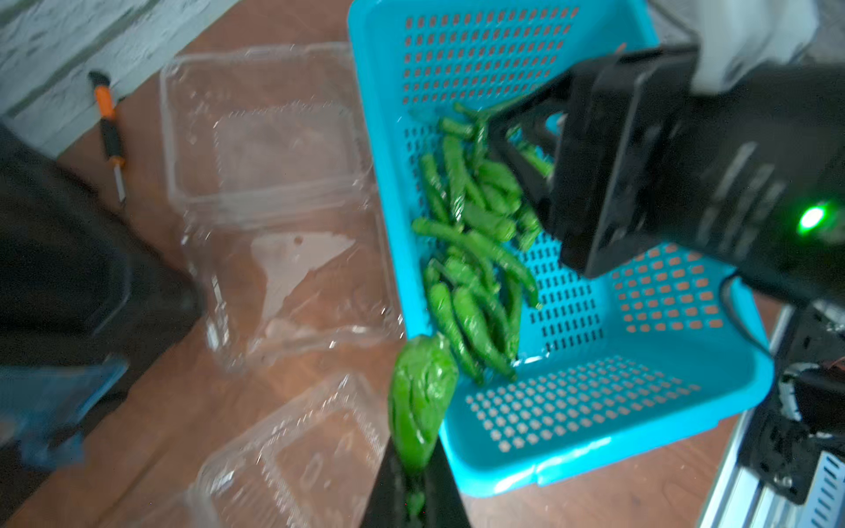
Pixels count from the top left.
Tell me the sideways offset of the teal basket @ (638, 365) relative to the end effector. In centimetres, please. Count right as positive. 19.7
Tell me the sideways offset of the pepper @ (471, 317) relative to the end effector. In centimetres, please. Count right as positive. 4.6
Is the teal basket @ (638, 365) beyond where the jaws end up after a 23 cm advance along their pointing direction? Return a boolean. false
